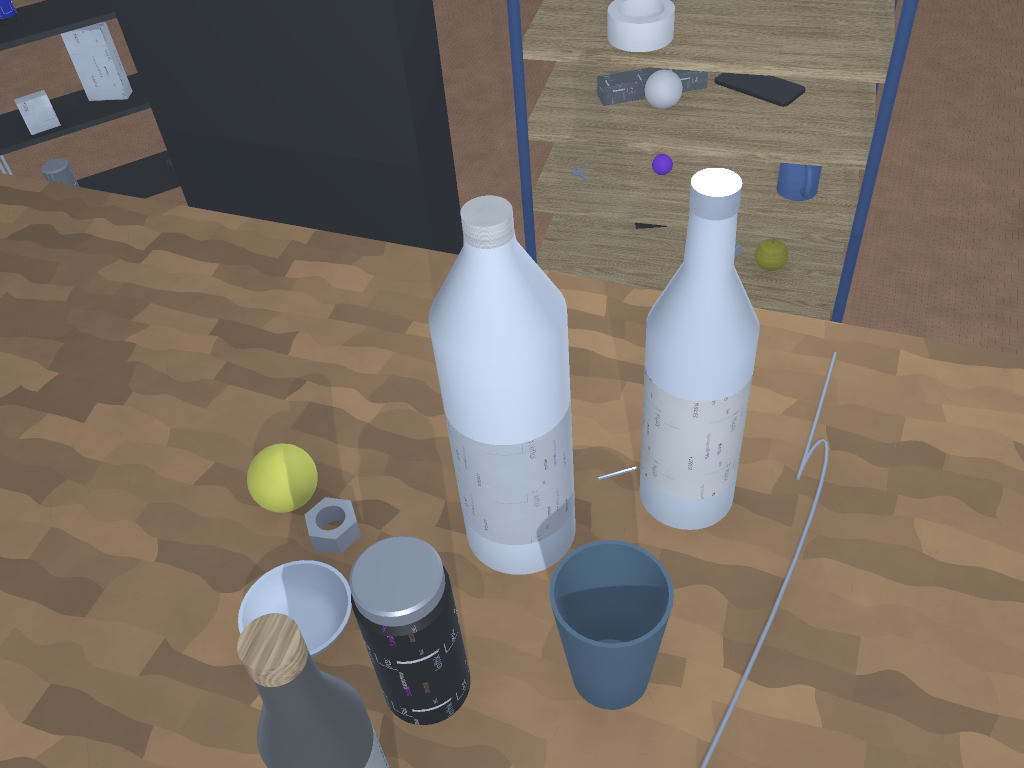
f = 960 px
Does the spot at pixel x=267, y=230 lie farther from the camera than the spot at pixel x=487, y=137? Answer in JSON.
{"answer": false}
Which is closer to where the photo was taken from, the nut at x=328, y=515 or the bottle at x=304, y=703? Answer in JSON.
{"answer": "bottle"}
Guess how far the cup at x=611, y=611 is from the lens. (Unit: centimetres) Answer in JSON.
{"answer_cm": 67.3}
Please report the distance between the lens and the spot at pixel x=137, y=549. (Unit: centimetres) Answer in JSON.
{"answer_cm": 78.5}
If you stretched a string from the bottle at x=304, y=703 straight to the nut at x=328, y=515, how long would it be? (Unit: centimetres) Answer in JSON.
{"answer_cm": 31.4}
